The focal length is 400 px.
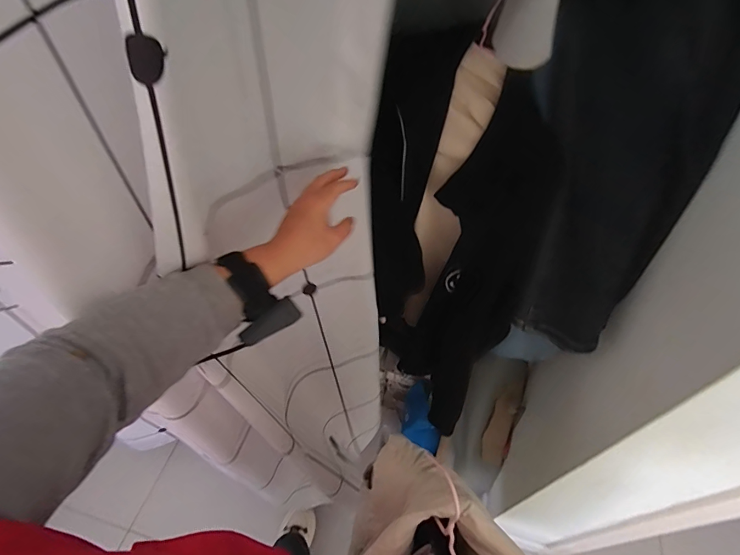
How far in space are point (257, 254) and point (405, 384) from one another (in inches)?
36.95

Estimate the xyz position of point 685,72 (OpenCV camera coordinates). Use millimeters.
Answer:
(357, -232, 454)

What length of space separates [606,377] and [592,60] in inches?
18.17

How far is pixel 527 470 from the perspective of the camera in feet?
3.05

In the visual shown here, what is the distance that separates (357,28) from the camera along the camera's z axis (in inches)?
16.11

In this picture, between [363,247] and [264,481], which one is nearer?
[363,247]

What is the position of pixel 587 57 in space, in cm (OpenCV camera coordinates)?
(25.9, -26.2, 47.8)

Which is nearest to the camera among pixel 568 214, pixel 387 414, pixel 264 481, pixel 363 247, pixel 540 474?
pixel 568 214

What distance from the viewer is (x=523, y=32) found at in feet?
1.01

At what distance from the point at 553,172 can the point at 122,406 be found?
0.57 metres

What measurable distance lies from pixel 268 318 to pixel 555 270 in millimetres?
431

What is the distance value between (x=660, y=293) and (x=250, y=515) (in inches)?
54.32

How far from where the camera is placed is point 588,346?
0.63 metres

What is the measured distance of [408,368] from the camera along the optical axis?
971 mm

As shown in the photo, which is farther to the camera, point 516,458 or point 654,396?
point 516,458

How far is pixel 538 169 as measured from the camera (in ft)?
1.85

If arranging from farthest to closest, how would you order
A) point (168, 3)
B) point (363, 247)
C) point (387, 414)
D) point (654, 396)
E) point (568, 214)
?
point (387, 414), point (363, 247), point (568, 214), point (654, 396), point (168, 3)

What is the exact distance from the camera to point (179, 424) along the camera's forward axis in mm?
1232

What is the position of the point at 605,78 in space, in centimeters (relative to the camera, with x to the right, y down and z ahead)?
(28.1, -23.7, 47.8)

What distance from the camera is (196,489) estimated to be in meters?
1.34

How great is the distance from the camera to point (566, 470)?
718mm

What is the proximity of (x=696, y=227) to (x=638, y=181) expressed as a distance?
0.289 feet

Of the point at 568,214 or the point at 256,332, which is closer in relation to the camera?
the point at 256,332
